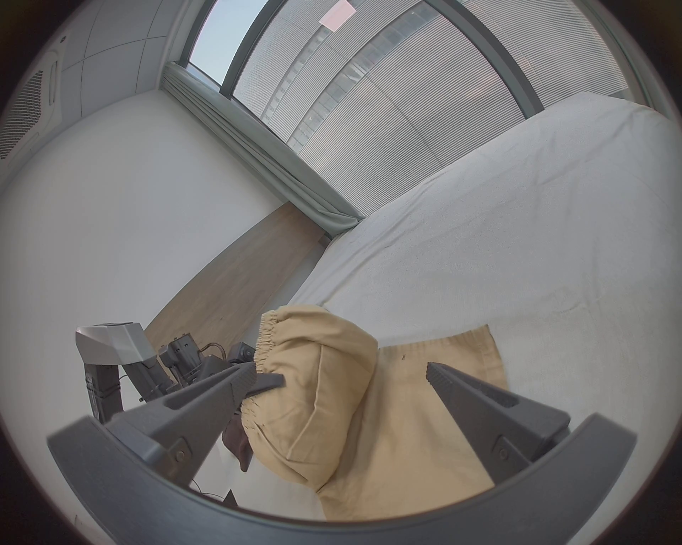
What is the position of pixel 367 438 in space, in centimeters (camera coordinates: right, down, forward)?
(3.9, 23.0, 20.3)

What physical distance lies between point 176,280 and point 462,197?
50.59 inches

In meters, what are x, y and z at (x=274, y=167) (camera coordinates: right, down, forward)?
(-0.455, -0.743, 1.141)

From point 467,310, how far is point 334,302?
42.7 cm

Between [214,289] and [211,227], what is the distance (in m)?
0.403

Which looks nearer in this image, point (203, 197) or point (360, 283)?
point (360, 283)

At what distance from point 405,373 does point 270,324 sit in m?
0.204

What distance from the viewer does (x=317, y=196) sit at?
1.238 metres

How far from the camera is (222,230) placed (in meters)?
1.011

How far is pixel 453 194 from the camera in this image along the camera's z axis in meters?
0.541

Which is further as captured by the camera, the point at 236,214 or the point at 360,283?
the point at 236,214

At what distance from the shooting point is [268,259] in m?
1.103

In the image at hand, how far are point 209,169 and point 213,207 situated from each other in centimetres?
35.4

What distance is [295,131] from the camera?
3.564ft

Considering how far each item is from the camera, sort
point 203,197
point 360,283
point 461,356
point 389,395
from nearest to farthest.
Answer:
point 461,356 < point 389,395 < point 360,283 < point 203,197

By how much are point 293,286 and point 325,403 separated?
3.397 feet

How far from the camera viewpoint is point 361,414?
23.8cm

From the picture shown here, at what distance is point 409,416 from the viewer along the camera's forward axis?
7.58 inches

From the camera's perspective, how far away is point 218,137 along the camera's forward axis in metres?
1.154

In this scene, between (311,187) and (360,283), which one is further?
(311,187)

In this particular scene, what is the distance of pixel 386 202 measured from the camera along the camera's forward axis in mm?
1193

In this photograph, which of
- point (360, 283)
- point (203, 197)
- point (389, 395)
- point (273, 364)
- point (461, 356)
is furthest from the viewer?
point (203, 197)

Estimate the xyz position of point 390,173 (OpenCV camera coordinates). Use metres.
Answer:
(0.327, -0.642, 1.071)
